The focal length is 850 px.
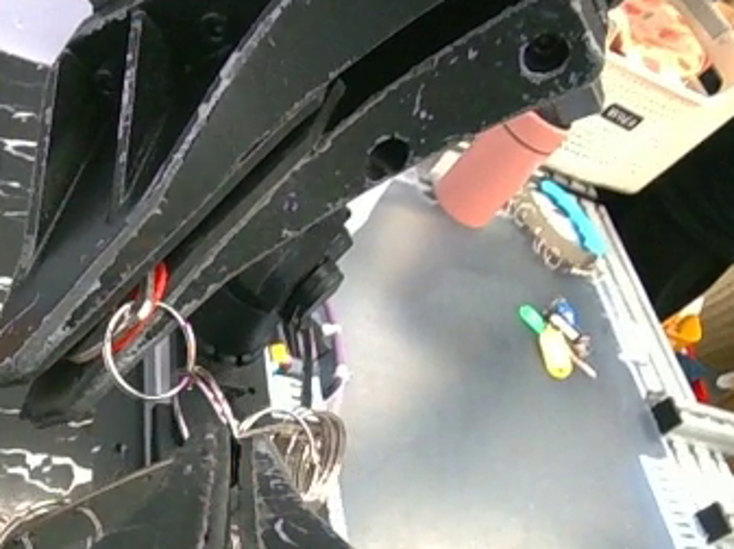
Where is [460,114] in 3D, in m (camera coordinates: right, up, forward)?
(0.016, 0.029, 0.160)

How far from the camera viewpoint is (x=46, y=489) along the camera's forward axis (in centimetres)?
45.3

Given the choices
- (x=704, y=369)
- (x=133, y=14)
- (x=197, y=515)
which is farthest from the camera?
(x=704, y=369)

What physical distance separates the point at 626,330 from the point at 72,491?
0.64m

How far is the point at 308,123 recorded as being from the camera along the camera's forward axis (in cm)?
15.5

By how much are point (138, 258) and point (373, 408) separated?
0.51 meters

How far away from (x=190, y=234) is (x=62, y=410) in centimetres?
3.9

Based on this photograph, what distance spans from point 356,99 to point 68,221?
0.06m

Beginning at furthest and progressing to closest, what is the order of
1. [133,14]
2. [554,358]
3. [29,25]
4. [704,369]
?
1. [704,369]
2. [554,358]
3. [29,25]
4. [133,14]

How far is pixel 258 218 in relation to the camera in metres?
0.15

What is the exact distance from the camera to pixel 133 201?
0.15 meters

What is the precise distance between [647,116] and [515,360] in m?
0.40

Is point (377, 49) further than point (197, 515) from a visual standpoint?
Yes

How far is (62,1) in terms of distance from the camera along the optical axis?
698 millimetres

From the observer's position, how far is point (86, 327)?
0.14 meters

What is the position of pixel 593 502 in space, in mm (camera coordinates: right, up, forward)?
(184, -187, 712)

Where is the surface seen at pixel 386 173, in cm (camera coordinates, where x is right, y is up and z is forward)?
(0.3, 1.9, 16.4)

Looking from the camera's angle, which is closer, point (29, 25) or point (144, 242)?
point (144, 242)

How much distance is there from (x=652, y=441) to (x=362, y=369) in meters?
0.32

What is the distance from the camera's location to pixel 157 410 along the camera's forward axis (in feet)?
1.73

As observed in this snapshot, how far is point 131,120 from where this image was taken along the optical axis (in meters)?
0.16

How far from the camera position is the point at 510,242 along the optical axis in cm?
91.3

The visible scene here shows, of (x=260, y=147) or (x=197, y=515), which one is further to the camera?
(x=260, y=147)
